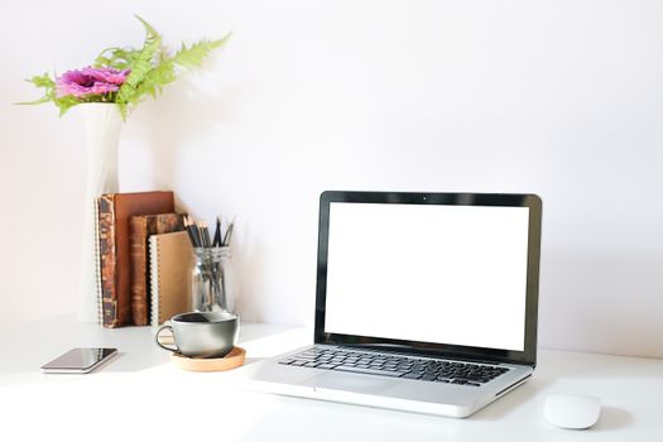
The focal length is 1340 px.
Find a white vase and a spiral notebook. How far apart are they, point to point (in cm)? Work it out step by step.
White vase: at (97, 186), depth ≈ 207.8 cm
Spiral notebook: at (169, 275), depth ≈ 206.0 cm
Gap in the image plane ≈ 17.9 cm
Depth gap = 207.8 - 206.0 = 1.8 cm
Distance = √(gap in the image plane² + depth gap²) = √(17.9² + 1.8²) = 18.0 cm
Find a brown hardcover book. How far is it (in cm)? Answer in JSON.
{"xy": [121, 248], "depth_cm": 203.6}
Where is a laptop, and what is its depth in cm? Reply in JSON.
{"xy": [419, 302], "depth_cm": 179.2}
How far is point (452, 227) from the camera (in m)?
1.781
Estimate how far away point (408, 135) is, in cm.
195.0
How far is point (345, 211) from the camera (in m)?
1.855
